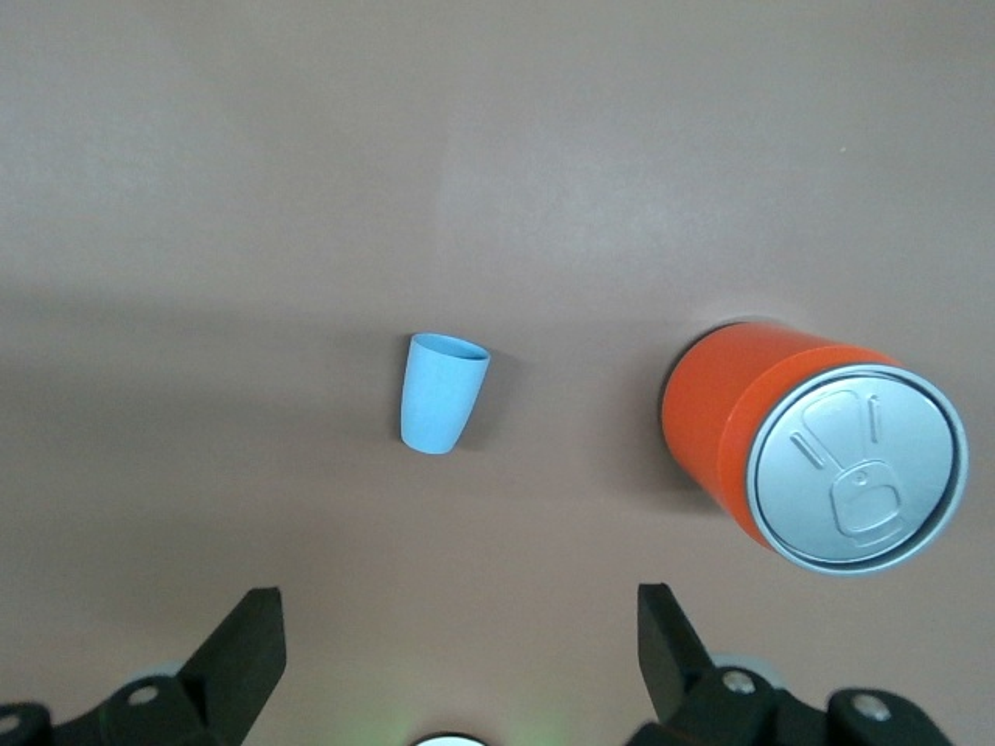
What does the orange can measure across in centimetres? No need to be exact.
~17 cm
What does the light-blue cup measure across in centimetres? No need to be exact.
~7 cm
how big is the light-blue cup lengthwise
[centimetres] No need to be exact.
~12 cm
